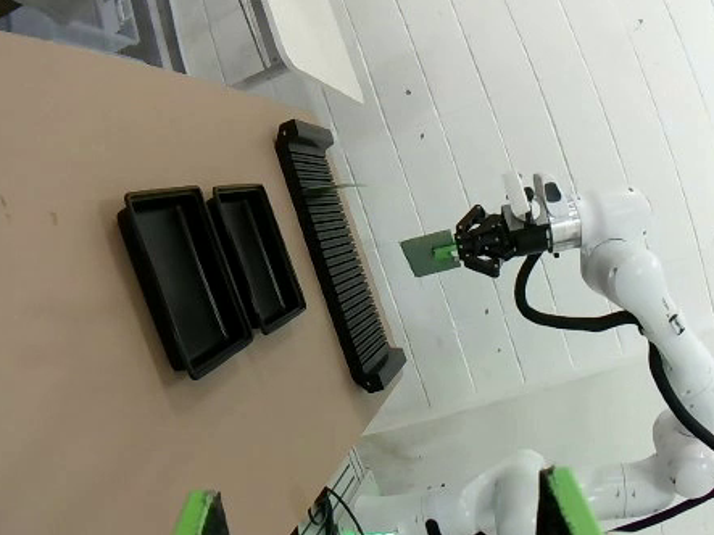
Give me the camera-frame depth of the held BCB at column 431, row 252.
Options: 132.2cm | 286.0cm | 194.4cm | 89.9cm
89.9cm
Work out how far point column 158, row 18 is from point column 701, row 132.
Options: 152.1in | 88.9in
88.9in
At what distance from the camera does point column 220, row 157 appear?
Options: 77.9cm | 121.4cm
77.9cm
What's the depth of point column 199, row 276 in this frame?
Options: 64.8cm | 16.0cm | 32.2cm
64.8cm
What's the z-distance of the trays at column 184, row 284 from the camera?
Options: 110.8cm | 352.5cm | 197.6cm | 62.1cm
62.1cm
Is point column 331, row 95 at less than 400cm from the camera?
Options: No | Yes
Yes
